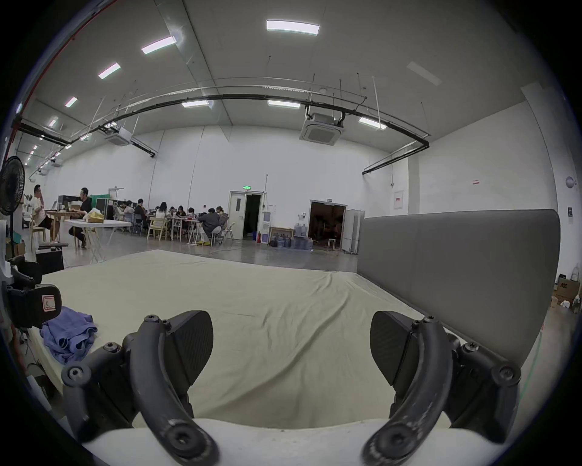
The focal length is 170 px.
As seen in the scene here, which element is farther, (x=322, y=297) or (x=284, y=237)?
(x=284, y=237)

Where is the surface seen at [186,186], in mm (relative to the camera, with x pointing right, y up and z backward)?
(-4683, 2086, -6674)

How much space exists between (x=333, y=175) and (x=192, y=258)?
23.666ft

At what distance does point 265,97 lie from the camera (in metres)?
3.142

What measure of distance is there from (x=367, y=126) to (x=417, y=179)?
11.070 ft

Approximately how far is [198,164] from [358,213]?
23.783 ft

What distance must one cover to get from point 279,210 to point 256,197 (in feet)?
3.769

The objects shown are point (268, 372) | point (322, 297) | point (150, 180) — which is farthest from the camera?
point (150, 180)

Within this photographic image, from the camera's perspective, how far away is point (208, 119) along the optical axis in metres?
6.087

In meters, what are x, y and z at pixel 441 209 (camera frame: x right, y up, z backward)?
(6.033, 0.932, -5.108)

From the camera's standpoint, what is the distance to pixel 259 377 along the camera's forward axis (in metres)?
0.310

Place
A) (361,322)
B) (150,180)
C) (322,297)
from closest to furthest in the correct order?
(361,322) < (322,297) < (150,180)

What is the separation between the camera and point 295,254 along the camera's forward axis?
5.344 metres

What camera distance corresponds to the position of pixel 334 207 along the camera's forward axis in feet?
25.265

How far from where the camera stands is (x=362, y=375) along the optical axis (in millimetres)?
323

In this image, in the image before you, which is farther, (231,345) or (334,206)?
(334,206)

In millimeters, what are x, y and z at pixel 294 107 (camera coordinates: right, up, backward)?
(142, 4592, -5211)

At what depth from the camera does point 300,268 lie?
3838 millimetres

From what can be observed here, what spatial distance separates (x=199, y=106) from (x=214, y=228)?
5.222 metres

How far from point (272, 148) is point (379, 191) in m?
5.463

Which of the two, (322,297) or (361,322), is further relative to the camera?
(322,297)

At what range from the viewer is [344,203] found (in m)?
7.430

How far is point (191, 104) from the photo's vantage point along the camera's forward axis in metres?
4.583
